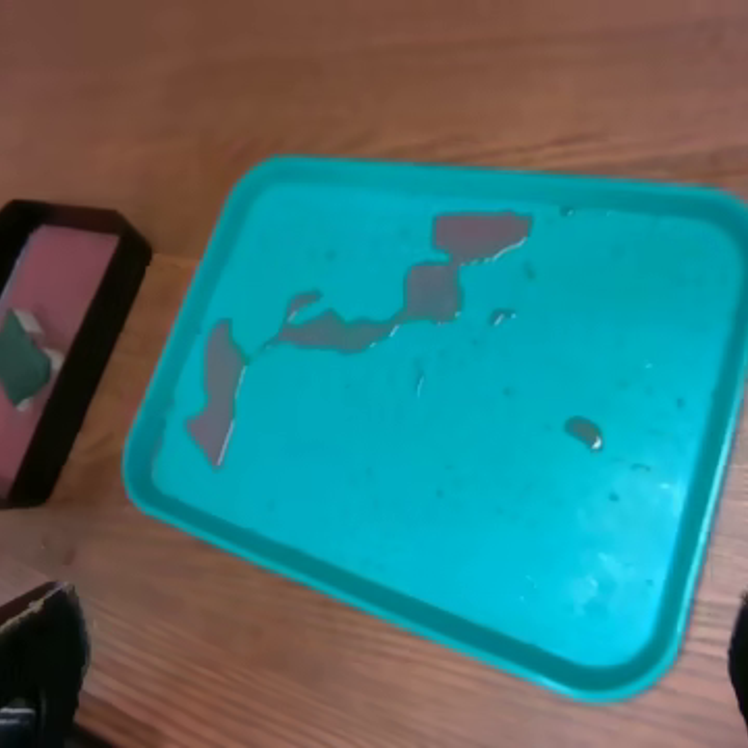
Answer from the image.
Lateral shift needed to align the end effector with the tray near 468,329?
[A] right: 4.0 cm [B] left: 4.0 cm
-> A
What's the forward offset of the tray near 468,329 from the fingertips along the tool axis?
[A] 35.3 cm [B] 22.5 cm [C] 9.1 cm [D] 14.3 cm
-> A
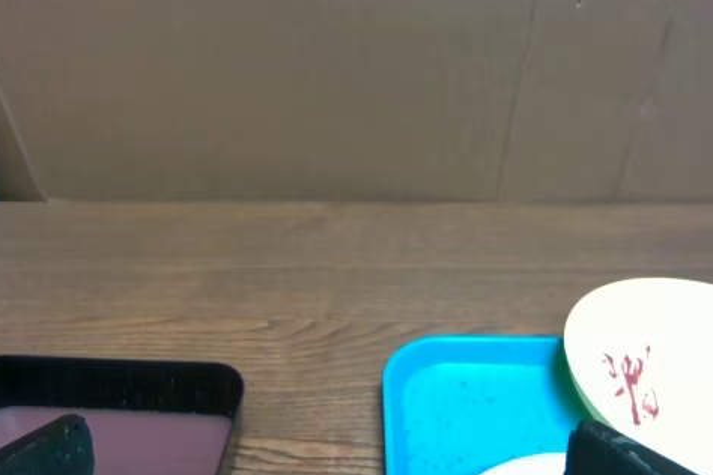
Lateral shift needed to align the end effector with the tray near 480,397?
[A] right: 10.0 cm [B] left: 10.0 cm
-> A
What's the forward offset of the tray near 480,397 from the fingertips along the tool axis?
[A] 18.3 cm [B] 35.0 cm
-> A
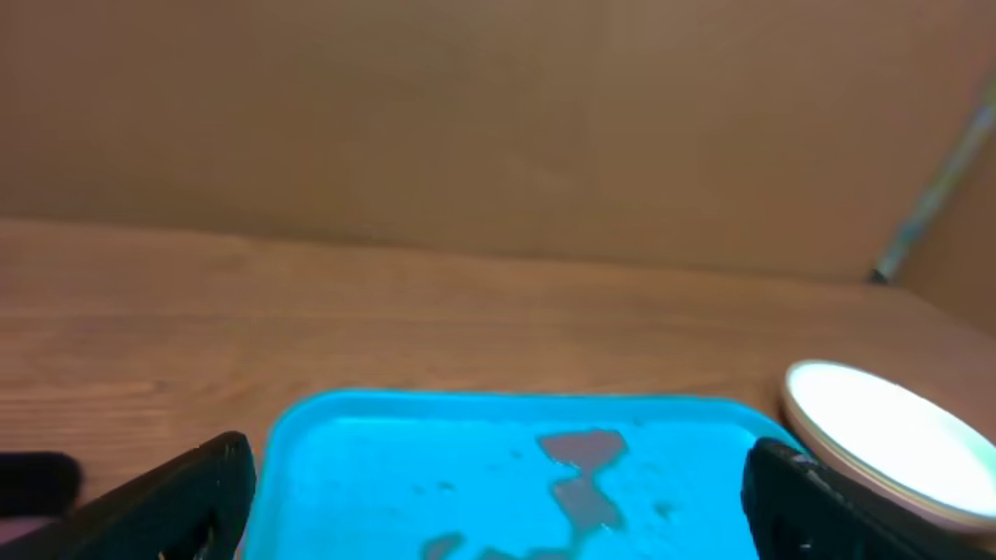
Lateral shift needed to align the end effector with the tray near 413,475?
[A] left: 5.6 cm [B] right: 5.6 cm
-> A
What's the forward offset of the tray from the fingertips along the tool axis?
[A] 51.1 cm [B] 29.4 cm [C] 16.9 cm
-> C
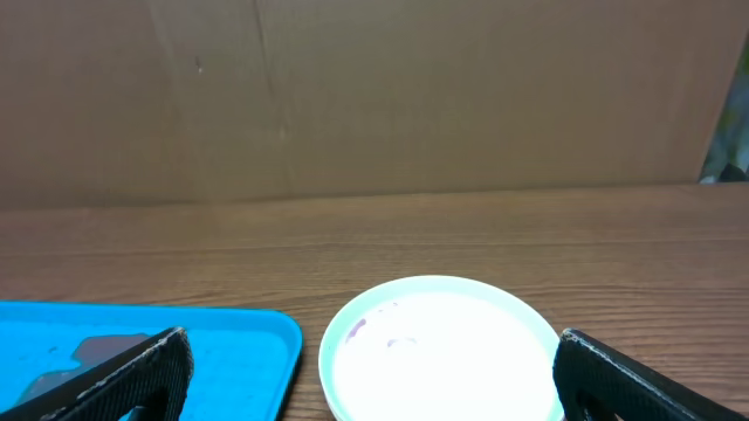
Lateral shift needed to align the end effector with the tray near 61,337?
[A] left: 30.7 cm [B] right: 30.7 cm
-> A
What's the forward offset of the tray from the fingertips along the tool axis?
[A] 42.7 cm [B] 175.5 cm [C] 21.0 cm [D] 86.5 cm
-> C
